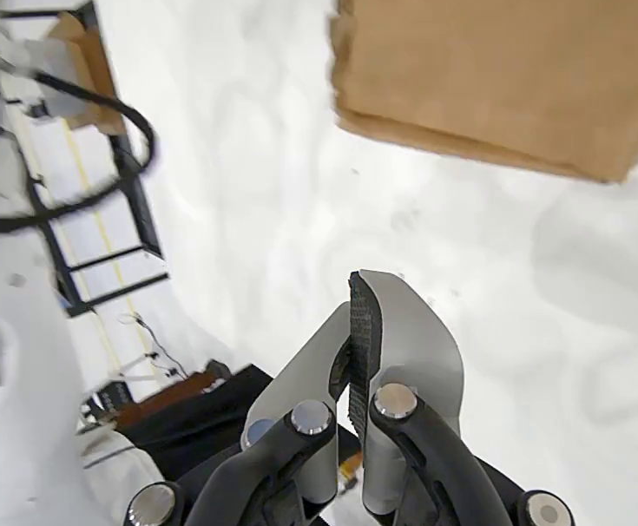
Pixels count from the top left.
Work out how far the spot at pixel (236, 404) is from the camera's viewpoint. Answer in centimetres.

about 84.8 centimetres

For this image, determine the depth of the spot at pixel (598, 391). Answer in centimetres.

about 16.6 centimetres

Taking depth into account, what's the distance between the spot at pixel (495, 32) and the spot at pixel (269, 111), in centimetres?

about 20.4 centimetres

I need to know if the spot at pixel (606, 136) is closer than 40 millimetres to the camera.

no

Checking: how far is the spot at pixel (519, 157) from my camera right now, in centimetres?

about 9.8 centimetres

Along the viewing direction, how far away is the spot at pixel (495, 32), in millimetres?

about 90 millimetres

